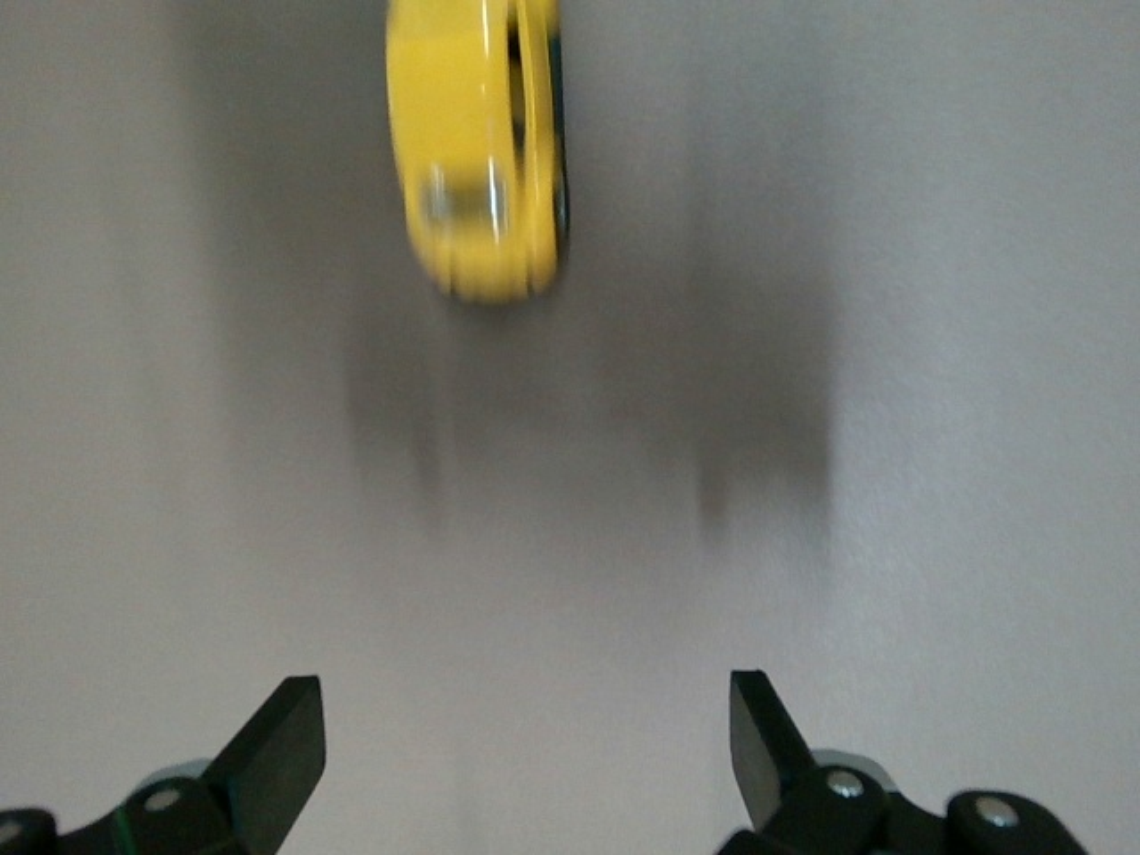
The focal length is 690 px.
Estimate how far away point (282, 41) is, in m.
0.226
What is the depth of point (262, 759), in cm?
11.9
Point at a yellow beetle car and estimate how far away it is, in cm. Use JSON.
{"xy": [472, 63], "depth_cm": 17.5}
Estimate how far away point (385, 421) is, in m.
0.240
